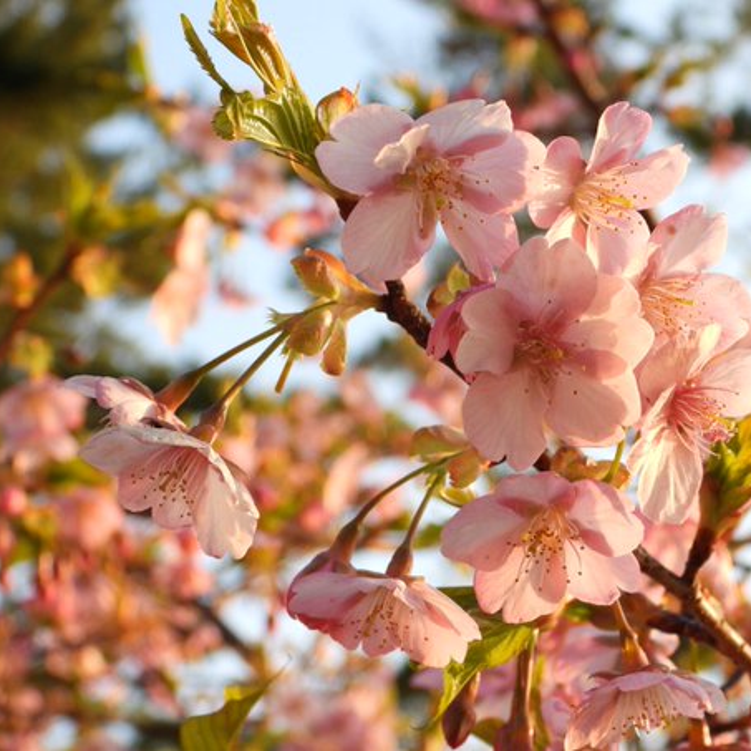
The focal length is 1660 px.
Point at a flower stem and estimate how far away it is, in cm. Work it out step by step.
Position in the image: (370, 504)
Edges: (330, 551), (460, 451)
Size in the image = √((460 − 330)² + (551 − 451)²) = 164 px
Actual size ≈ 2.6 cm
Depth = focal length × actual size ÷ size in the image = 1660 × 2.6 ÷ 164 = 26.3 cm
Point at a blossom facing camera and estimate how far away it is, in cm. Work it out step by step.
Position in the image: (551, 355)
Edges: (514, 468), (579, 247)
Size in the image = √((579 − 514)² + (468 − 247)²) = 230 px
Actual size ≈ 3.5 cm
Depth = focal length × actual size ÷ size in the image = 1660 × 3.5 ÷ 230 = 25.3 cm
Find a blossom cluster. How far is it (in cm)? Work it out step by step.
Position in the image: (521, 373)
Edges: (317, 627), (670, 150)
Size in the image = √((670 − 317)² + (627 − 150)²) = 593 px
Actual size ≈ 9.3 cm
Depth = focal length × actual size ÷ size in the image = 1660 × 9.3 ÷ 593 = 26.0 cm
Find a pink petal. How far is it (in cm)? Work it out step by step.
Position in the image: (385, 236)
Edges: (360, 277), (415, 193)
Size in the image = √((415 − 360)² + (277 − 193)²) = 100 px
Actual size ≈ 1.6 cm
Depth = focal length × actual size ÷ size in the image = 1660 × 1.6 ÷ 100 = 26.6 cm
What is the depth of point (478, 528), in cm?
25.9
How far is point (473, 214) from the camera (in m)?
0.26
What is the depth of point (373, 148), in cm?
25.4
